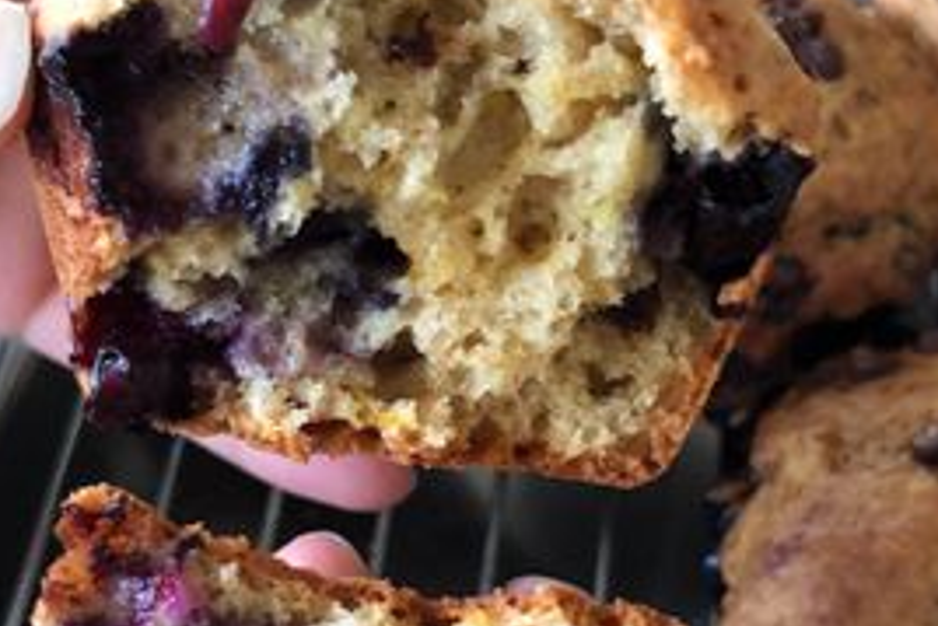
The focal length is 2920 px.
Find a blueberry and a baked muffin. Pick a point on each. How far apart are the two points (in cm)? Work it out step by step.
Blueberry: at (113, 106), depth ≈ 25.3 cm
Baked muffin: at (411, 159), depth ≈ 25.4 cm
Gap across the image ≈ 2.6 cm
Depth gap = 25.4 − 25.3 = 0.1 cm
Total distance = √(gap across the image² + depth gap²) = √(2.6² + 0.1²) = 2.6 cm
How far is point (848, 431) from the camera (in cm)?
32.5
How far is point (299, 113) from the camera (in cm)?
25.3
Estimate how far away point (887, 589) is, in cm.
30.7
